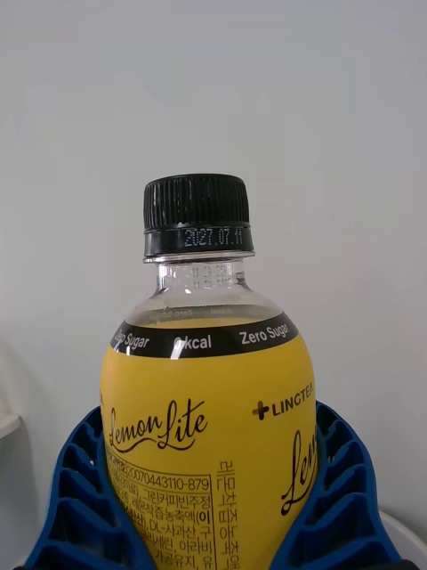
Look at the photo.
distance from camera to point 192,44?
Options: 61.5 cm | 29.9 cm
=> 29.9 cm
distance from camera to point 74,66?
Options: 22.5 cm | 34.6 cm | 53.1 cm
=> 34.6 cm
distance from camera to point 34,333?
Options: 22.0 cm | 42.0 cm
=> 42.0 cm
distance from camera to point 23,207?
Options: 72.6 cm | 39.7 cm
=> 39.7 cm
